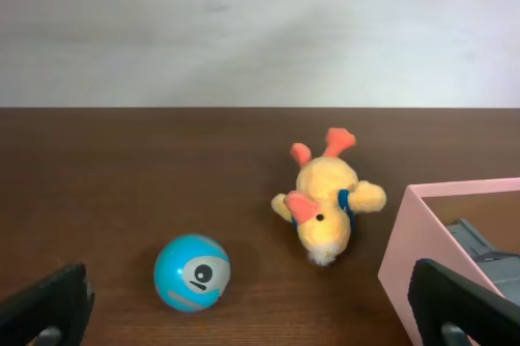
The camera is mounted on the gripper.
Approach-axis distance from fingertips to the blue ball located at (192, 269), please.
11.0 cm or so.
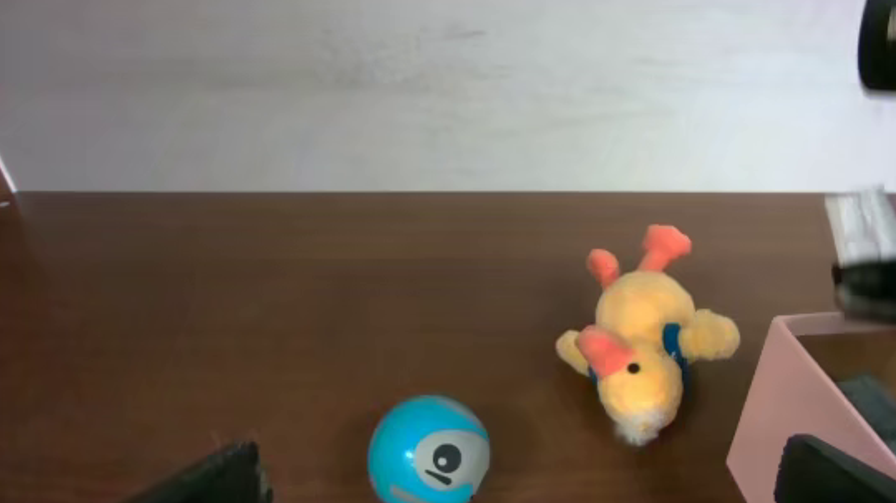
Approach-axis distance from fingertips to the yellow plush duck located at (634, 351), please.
19.1 cm or so.
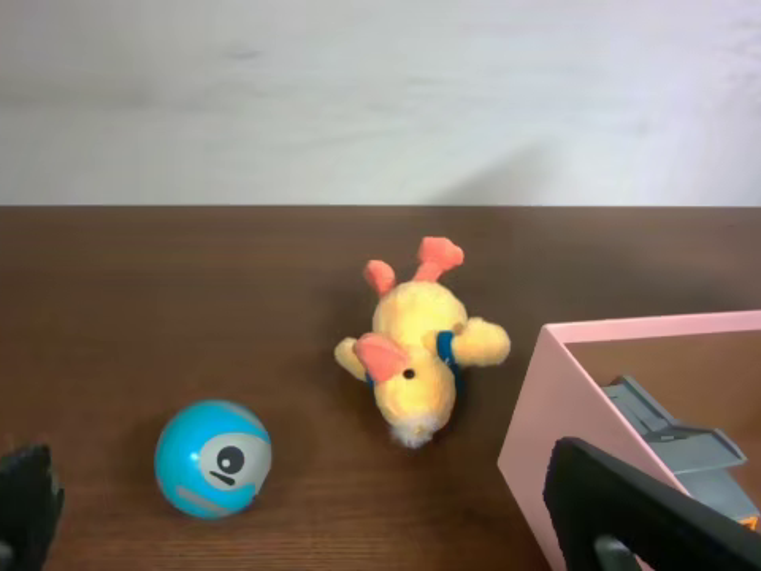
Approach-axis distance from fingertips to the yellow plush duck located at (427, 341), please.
20.7 cm or so.
